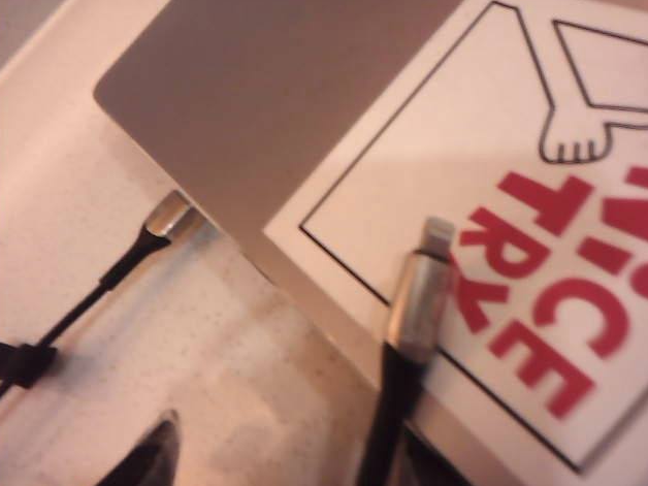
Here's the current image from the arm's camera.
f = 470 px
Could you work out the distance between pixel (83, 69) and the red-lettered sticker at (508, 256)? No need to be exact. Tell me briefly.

roughly 26 cm

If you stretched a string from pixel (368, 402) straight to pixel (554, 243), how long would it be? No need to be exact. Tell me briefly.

It's about 6 cm.

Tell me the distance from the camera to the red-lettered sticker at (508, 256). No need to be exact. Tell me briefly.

The camera is 10 cm from the red-lettered sticker at (508, 256).

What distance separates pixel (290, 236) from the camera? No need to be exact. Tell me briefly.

Approximately 12 cm.

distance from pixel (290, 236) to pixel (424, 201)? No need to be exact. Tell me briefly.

They're about 4 cm apart.

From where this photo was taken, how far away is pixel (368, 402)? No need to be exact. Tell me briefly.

That's 12 cm.

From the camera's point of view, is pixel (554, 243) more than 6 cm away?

Yes

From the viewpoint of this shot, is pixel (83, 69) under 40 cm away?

Yes

